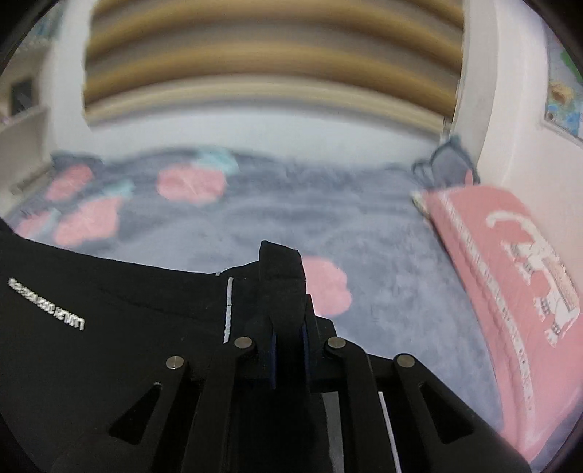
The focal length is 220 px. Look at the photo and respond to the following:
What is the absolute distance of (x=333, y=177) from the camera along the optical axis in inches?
24.23

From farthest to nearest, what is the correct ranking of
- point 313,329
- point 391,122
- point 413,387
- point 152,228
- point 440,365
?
point 391,122
point 152,228
point 440,365
point 313,329
point 413,387

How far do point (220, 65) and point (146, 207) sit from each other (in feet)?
1.48

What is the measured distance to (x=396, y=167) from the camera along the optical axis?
0.68 metres

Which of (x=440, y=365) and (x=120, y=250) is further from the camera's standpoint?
(x=120, y=250)

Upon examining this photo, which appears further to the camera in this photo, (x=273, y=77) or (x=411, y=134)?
(x=411, y=134)

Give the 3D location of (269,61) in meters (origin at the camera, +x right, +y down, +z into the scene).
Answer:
(-0.057, -0.509, 0.477)

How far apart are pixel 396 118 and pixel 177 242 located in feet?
2.28

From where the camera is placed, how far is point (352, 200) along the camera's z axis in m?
0.55

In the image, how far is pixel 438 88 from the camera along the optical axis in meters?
0.48

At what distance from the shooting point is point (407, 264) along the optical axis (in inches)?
15.76

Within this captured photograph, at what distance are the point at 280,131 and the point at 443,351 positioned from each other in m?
0.70

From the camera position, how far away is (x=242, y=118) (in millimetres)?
615

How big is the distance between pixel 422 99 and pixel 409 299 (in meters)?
0.63

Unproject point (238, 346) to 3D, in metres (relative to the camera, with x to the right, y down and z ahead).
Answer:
(-0.019, 0.038, 0.075)

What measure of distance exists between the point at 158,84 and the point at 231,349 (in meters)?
0.79

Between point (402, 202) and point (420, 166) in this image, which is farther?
point (420, 166)

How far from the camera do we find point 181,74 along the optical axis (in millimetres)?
476

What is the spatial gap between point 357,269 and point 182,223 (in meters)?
0.37

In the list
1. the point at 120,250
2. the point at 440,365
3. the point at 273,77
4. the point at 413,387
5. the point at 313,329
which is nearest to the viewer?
the point at 413,387

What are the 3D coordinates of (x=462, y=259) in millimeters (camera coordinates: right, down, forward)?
(363, 36, 372)

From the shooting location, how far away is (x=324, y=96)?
0.54 metres

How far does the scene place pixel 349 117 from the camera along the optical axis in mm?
605
